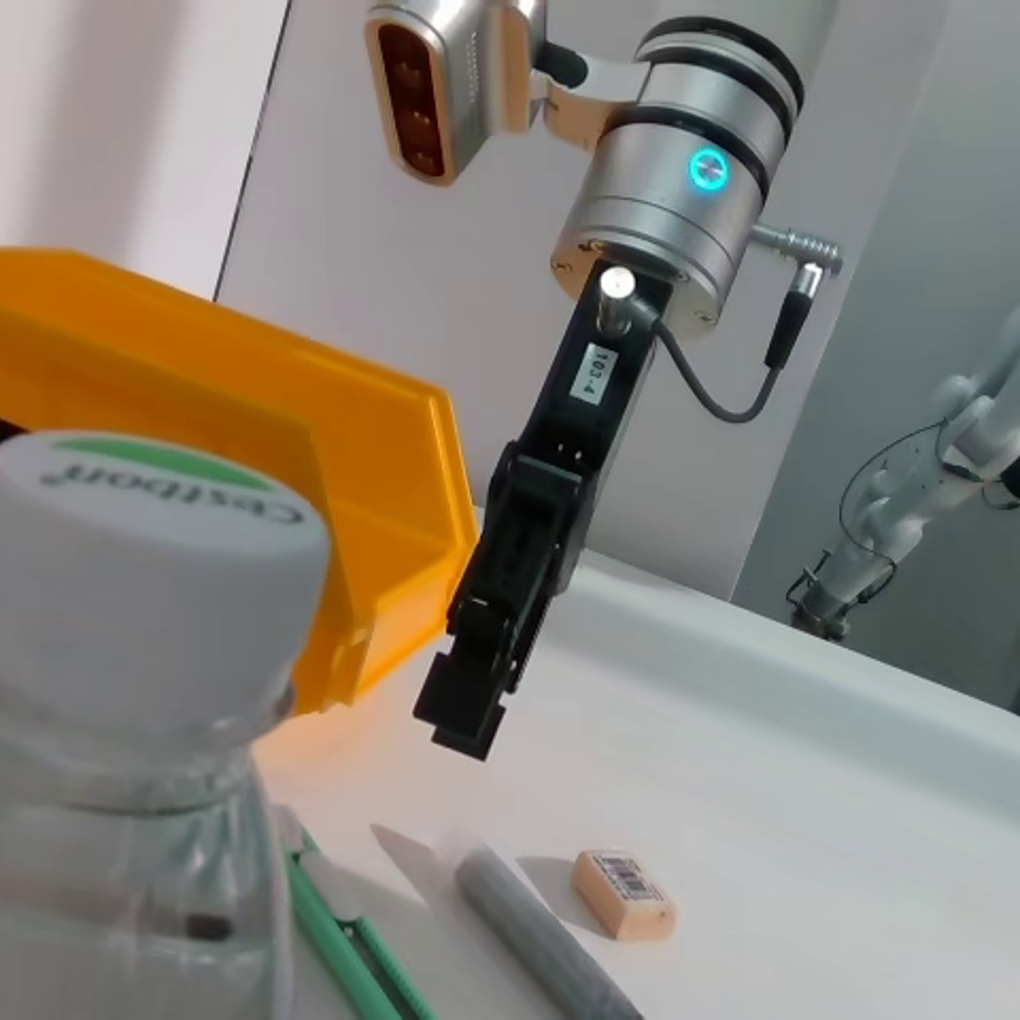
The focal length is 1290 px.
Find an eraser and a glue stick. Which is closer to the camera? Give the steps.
Eraser: at (623, 895), depth ~ 41.4 cm
Glue stick: at (542, 959), depth ~ 37.5 cm
Comparison: 37.5 < 41.4
Closer to the camera: glue stick
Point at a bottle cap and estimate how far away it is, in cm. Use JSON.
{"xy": [143, 553], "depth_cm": 10.9}
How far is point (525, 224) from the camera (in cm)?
84.6
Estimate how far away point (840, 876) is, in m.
0.506
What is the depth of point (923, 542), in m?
2.256
